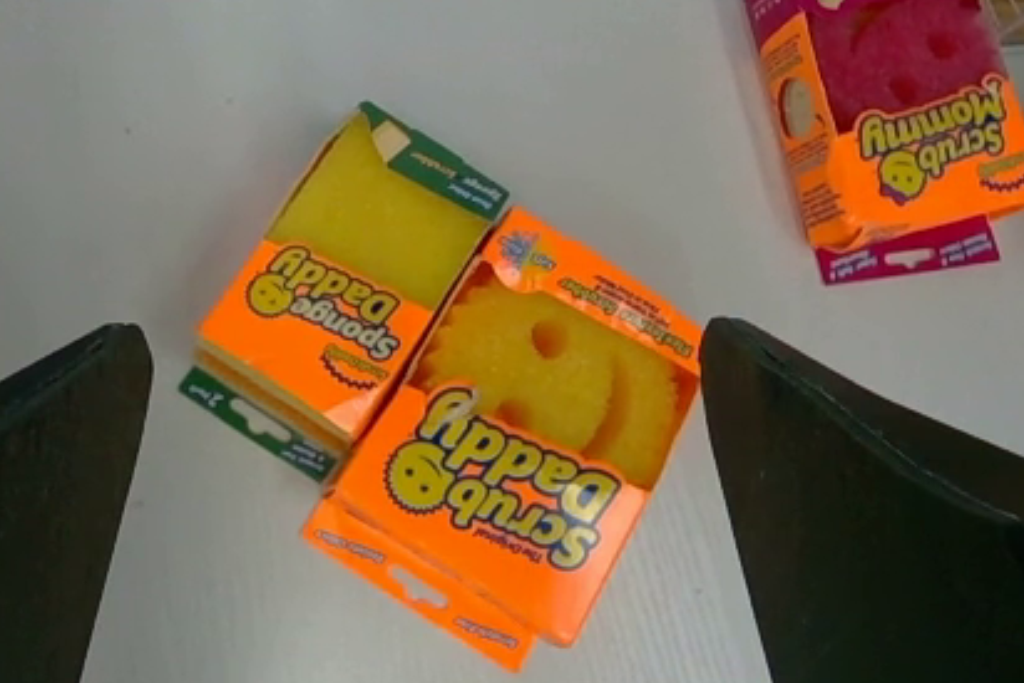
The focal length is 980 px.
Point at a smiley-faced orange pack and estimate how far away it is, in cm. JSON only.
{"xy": [896, 110], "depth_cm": 44.3}
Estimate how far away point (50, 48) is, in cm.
41.9
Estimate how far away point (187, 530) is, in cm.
37.4
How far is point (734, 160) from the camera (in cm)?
46.6
